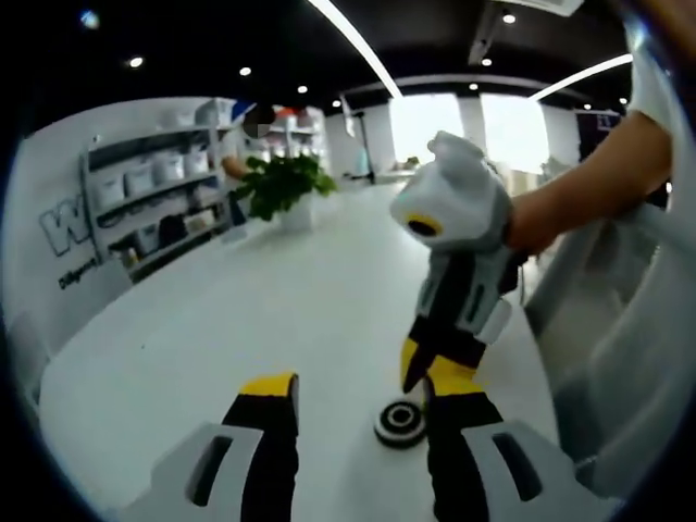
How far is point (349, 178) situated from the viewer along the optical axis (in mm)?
2036

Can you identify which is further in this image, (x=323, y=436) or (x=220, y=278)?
(x=220, y=278)

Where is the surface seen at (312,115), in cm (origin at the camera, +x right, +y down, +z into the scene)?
(-86.5, -305.9, 390.6)

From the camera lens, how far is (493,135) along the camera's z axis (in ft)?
11.842

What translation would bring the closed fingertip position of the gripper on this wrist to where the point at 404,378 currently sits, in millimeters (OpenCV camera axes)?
(38, 36, 60)

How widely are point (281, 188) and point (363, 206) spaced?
0.454 m

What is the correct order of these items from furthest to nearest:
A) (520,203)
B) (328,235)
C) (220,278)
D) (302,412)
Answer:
(328,235) → (220,278) → (302,412) → (520,203)

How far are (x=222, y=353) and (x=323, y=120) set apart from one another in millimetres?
5256

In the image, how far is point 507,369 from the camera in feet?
0.581

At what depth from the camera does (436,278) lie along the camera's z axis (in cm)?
18.9

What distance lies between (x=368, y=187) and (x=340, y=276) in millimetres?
1504

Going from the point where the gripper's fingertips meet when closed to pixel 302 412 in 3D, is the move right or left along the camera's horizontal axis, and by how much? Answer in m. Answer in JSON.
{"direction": "left", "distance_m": 0.052}

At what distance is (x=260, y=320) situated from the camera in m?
0.330

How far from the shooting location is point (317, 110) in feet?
13.323

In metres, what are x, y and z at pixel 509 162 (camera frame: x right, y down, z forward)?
(3.223, -2.182, 3.687)

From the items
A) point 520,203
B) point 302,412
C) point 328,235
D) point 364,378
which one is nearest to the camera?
point 520,203

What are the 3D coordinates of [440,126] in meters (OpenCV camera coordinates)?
(1.804, -2.955, 3.986)

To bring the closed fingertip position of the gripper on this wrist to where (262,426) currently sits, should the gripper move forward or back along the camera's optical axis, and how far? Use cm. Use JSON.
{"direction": "back", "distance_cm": 5.5}

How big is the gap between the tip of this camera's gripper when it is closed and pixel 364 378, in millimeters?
108

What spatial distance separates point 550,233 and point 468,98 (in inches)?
210.03

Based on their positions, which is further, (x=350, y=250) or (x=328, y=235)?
(x=328, y=235)

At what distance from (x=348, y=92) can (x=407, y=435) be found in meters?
5.190

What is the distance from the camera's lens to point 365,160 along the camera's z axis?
81.46 inches

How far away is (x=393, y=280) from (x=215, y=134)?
247.0 centimetres

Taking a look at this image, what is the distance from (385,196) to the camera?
122.2 cm

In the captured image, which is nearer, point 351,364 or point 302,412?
point 302,412

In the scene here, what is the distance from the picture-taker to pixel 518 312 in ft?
0.804
